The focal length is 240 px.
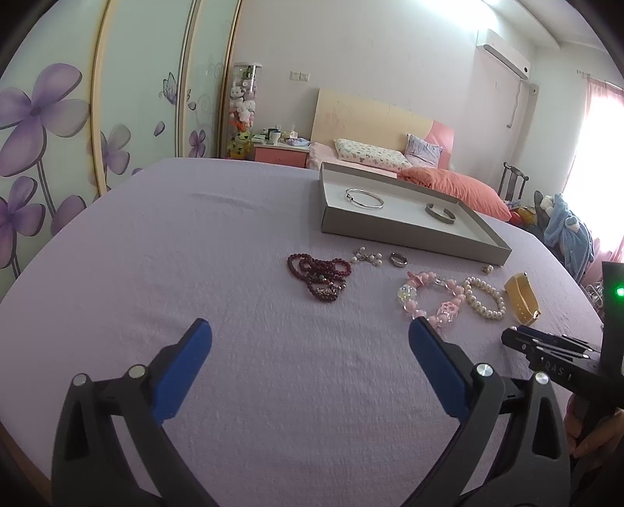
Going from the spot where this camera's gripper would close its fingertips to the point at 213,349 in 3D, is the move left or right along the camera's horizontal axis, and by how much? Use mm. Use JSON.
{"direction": "left", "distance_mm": 66}

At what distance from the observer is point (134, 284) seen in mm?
168

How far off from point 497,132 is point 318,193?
3.091m

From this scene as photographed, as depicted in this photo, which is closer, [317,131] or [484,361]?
[484,361]

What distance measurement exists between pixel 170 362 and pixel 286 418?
0.271 feet

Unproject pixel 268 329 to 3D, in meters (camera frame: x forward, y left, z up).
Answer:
(0.167, 0.031, -0.054)

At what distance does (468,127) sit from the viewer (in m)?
1.980

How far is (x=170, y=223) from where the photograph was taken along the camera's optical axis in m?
0.249

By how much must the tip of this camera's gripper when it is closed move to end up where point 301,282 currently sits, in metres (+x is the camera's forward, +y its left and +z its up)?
(0.081, 0.008, 0.010)

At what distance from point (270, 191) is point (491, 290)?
0.351m

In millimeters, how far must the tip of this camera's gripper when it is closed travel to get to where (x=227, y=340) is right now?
66

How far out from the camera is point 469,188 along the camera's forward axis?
3.812ft

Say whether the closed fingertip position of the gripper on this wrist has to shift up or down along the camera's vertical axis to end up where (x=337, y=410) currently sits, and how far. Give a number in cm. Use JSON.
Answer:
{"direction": "down", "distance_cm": 6.1}

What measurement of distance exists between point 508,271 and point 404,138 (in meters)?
2.167

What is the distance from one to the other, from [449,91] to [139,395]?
287.6cm

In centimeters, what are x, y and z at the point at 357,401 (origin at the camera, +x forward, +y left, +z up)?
(13.1, -2.9, -9.4)

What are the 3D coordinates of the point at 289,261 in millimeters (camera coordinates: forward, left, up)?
(229, 21, -7)

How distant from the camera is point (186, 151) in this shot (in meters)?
1.385

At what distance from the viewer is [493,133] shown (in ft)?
6.497

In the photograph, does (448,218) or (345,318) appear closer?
(345,318)

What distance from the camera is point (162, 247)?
0.699 ft

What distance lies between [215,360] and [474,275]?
1.059 feet

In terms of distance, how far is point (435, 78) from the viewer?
1.693 meters

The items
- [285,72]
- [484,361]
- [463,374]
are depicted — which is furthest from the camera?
[285,72]

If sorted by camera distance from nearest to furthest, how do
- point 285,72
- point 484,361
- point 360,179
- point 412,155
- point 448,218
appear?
1. point 484,361
2. point 448,218
3. point 360,179
4. point 285,72
5. point 412,155

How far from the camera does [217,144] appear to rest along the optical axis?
2004mm

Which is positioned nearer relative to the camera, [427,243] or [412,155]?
[427,243]
